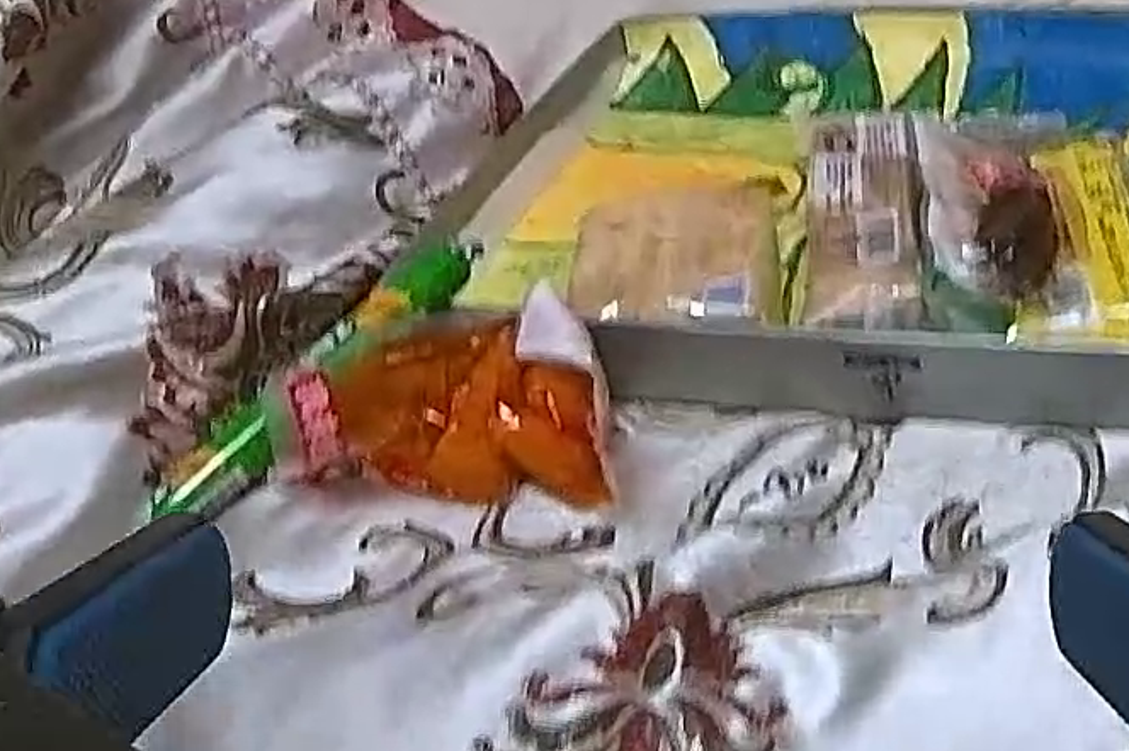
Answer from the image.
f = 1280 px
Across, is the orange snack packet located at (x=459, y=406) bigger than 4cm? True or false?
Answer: True.
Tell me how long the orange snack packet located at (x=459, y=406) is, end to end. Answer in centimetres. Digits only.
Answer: 10.1
